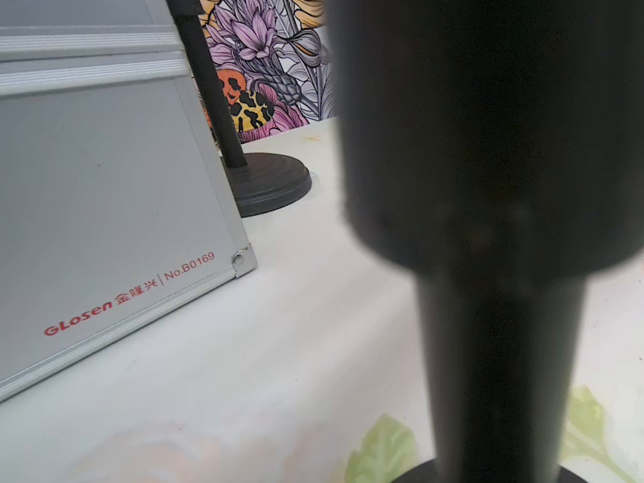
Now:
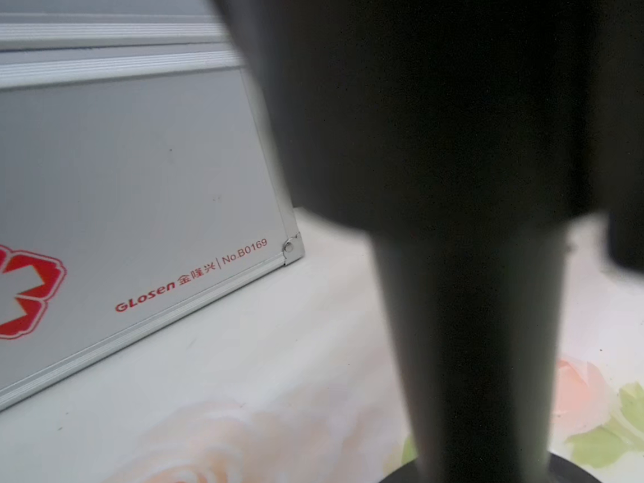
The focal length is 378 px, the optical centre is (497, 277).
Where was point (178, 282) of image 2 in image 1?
[115, 301]
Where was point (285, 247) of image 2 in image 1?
[235, 259]
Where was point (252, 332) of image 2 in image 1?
[196, 350]
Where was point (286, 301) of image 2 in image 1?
[235, 316]
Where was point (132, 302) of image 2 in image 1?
[63, 325]
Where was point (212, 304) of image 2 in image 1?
[156, 322]
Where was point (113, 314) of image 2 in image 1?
[42, 339]
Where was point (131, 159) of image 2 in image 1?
[54, 177]
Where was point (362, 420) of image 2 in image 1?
[306, 437]
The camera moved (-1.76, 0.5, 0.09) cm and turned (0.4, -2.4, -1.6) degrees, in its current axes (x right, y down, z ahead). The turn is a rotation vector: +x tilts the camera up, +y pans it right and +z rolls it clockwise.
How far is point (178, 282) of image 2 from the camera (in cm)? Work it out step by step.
Match in image 1: (115, 301)
Lens distortion: small
Corrected for the turn = (115, 301) rotated by (-0.4, 2.4, 1.6) degrees = (145, 293)
Disparity in x = 145 - 178 = -33 px
Pixels from centre = 145 - 497 = -352 px
Depth = (focal length * move right - pixels from centre * move ahead) / disparity = (378 * (-1.76) - (-352) * 0.09) / (-33) = (-665.28 - (-31.68)) / (-33) = -633.6 / (-33) = 19.2 cm
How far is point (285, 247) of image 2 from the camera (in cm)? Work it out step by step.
Match in image 1: (235, 259)
Lens distortion: small
Corrected for the turn = (235, 259) rotated by (-0.4, 2.4, 1.6) degrees = (258, 255)
Disparity in x = 258 - 285 = -27 px
Pixels from centre = 258 - 497 = -239 px
Depth = (focal length * move right - pixels from centre * move ahead) / disparity = (378 * (-1.76) - (-239) * 0.09) / (-27) = (-665.28 - (-21.51)) / (-27) = -643.77 / (-27) = 23.8 cm
